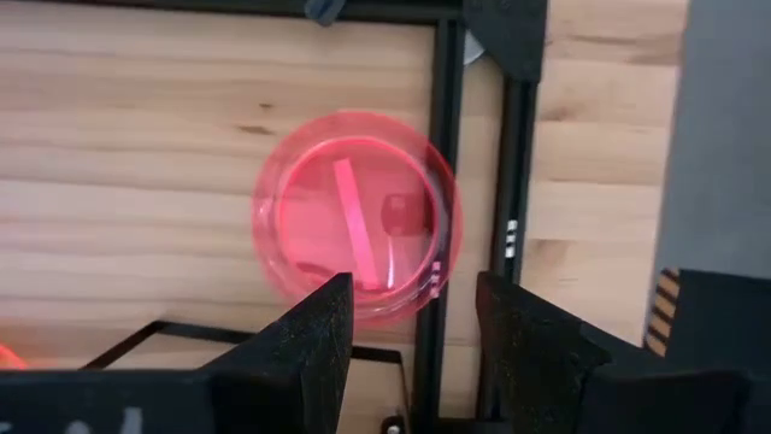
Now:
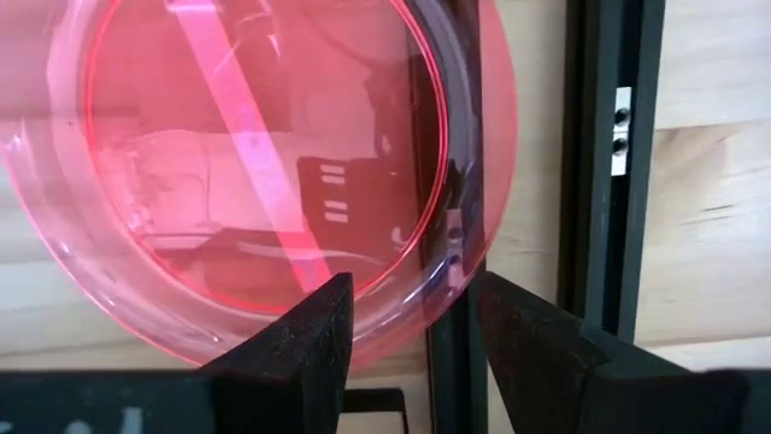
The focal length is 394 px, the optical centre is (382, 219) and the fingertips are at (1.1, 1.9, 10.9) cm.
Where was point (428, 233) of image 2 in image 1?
[423, 271]
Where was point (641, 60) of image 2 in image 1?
[519, 209]
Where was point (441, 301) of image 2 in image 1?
[423, 301]
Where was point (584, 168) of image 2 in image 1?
[496, 252]
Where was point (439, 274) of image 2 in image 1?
[426, 291]
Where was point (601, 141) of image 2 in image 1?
[502, 242]
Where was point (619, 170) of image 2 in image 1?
[509, 255]
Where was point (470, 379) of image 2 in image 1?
[436, 348]
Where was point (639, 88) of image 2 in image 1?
[518, 220]
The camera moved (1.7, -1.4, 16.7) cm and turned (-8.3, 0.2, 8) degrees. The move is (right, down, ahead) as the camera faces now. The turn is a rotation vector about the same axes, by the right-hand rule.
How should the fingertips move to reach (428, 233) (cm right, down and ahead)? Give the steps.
Same point in image 1: (423, 271)
Lens distortion: small
With the camera's turn undone = (423, 271) rotated by (8.3, -0.2, -8) degrees = (424, 208)
Parallax in y = 208 - 233 = -25 px
Pixels from centre = 208 - 219 = -11 px
Depth = (focal length * move down - pixels from centre * move ahead) / parallax = (394 * (-1.4) - (-11) * 16.7) / (-25) = (-551.6 - (-183.7)) / (-25) = -367.9 / (-25) = 14.7 cm
Right of the camera = (x - centre x) * depth / focal length = (428 - 382) * 14.7 / 394 = 1.7 cm
Down from the camera = (y - centre y) * depth / focal length = (233 - 219) * 14.7 / 394 = 0.5 cm
Offset = (right, down, depth) - fingertips = (1.7, 0.5, 14.7) - (1.1, 1.9, 10.9) = (0.6, -1.4, 3.8) cm
If I closed now, would that point be between the fingertips? no
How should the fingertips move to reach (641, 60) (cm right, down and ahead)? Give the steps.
Same point in image 1: (519, 209)
Lens distortion: small
With the camera's turn undone = (519, 209) rotated by (8.3, -0.2, -8) degrees = (513, 132)
Parallax in x = 513 - 641 = -128 px
Pixels from centre = 513 - 382 = 131 px
Depth = (focal length * move right - pixels from centre * move ahead) / parallax = (394 * 1.7 - 131 * 16.7) / (-128) = (669.8 - 2187.7) / (-128) = -1517.9 / (-128) = 11.9 cm
Right of the camera ~ 8.0 cm
Down from the camera ~ -4.9 cm
Offset = (right, down, depth) - fingertips = (8.0, -4.9, 11.9) - (1.1, 1.9, 10.9) = (6.9, -6.8, 1.0) cm
If I closed now, would that point be between the fingertips? no
